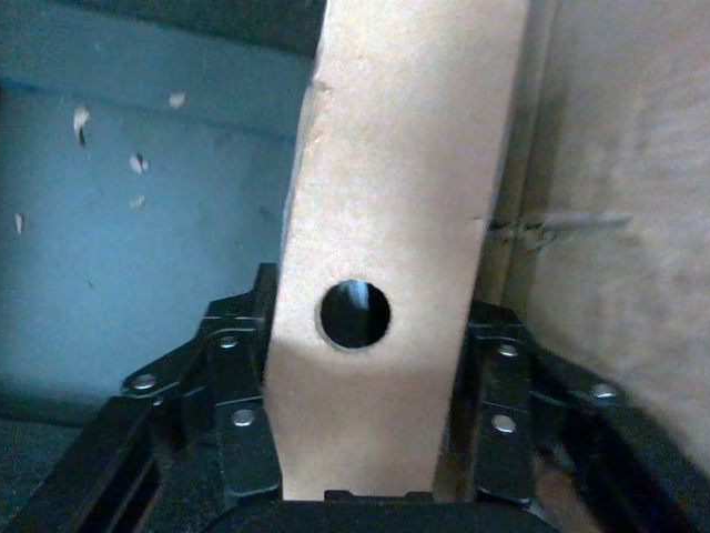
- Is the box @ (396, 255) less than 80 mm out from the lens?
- No.
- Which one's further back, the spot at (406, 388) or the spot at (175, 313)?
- The spot at (175, 313).
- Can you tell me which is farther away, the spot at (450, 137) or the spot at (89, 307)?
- The spot at (89, 307).
